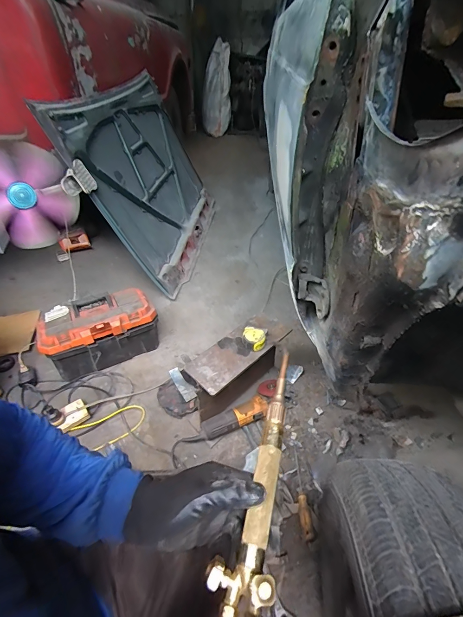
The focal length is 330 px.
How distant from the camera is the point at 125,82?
174.7 centimetres

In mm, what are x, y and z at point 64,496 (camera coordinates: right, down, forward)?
(-183, 206, 358)

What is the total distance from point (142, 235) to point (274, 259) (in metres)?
0.689

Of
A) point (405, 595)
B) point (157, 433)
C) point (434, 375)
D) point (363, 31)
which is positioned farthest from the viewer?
point (157, 433)

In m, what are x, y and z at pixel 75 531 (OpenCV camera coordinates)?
(-0.166, 0.239, 0.348)

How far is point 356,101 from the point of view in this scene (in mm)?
423

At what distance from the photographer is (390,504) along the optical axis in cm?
33.6

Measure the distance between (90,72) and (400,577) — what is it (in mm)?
1909

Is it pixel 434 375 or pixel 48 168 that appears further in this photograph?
pixel 48 168

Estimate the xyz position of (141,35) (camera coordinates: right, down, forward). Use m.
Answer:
(-0.617, -1.880, 2.236)

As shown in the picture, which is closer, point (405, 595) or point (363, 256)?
point (405, 595)

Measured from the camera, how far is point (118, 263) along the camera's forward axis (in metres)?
1.825

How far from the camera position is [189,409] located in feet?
3.496

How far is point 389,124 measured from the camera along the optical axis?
0.410 metres

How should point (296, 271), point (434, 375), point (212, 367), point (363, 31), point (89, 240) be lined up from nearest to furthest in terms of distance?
point (363, 31), point (434, 375), point (296, 271), point (212, 367), point (89, 240)

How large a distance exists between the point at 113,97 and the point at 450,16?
1671 millimetres

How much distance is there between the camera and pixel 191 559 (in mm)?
471

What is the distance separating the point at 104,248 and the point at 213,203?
37.14 inches

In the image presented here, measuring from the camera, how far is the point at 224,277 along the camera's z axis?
173.3 centimetres

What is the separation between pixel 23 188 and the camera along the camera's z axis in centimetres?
99.7

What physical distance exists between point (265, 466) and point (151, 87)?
2.422 metres

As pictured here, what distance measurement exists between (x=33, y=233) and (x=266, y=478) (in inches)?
39.25
